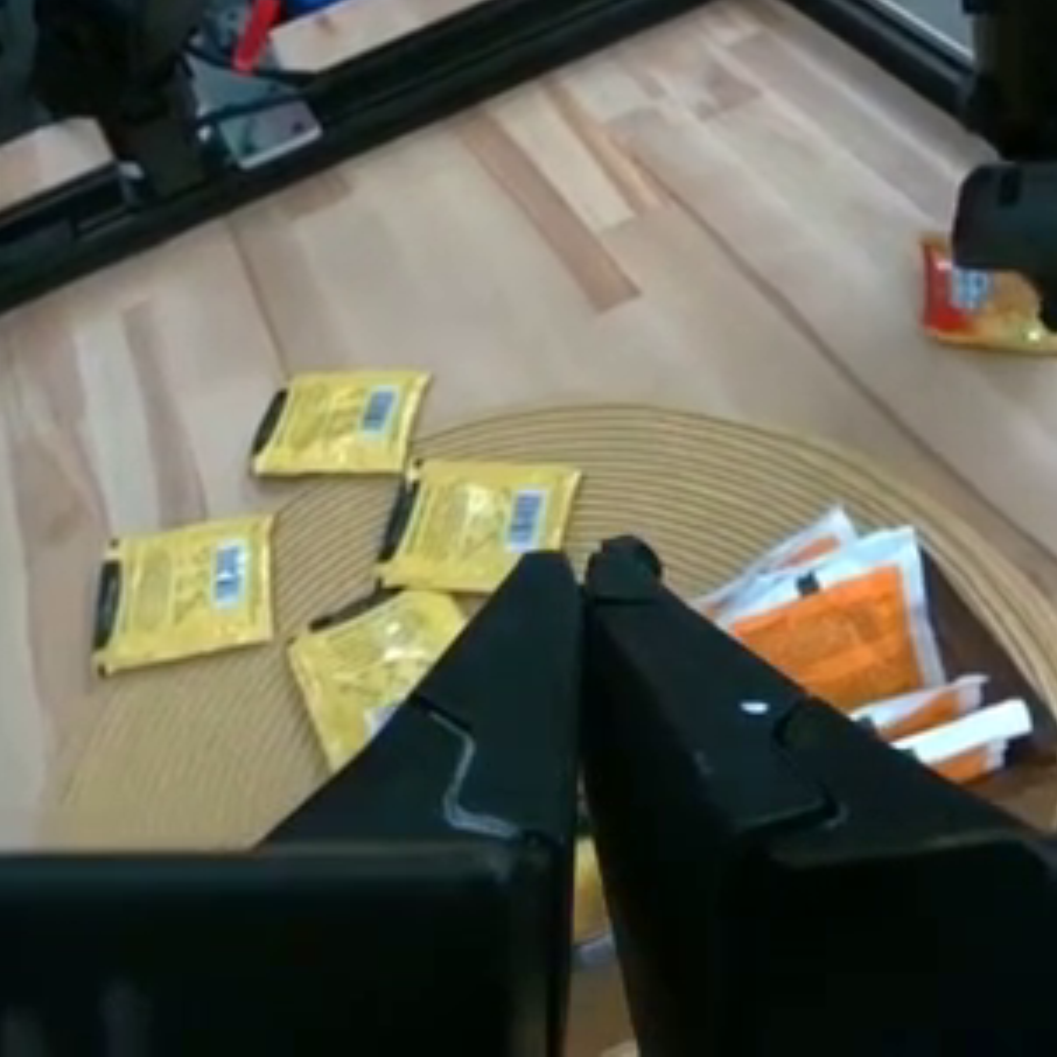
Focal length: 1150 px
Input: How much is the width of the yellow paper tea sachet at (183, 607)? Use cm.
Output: 7.4
